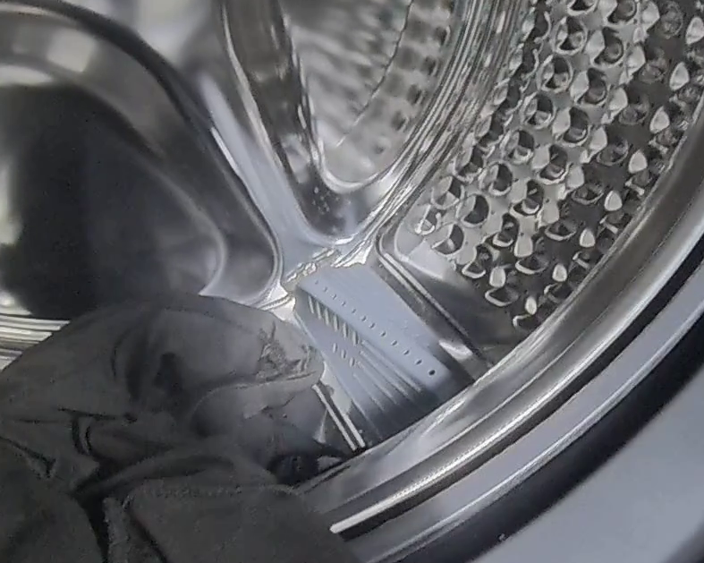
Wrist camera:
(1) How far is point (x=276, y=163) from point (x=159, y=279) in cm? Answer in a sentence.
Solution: The actual distance between point (x=276, y=163) and point (x=159, y=279) is close to 11.3 centimetres.
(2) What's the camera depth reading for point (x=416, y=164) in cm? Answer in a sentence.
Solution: The range from the camera to point (x=416, y=164) is 36.9 centimetres.
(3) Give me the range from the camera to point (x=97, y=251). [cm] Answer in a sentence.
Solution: In this image, the depth of point (x=97, y=251) is roughly 26.9 centimetres.
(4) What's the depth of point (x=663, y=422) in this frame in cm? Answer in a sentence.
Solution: Measured from the camera, point (x=663, y=422) is 12.8 centimetres away.
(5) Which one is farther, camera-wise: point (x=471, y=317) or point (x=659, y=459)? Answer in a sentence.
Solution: When point (x=471, y=317) and point (x=659, y=459) are compared by camera distance, the farther is point (x=471, y=317).
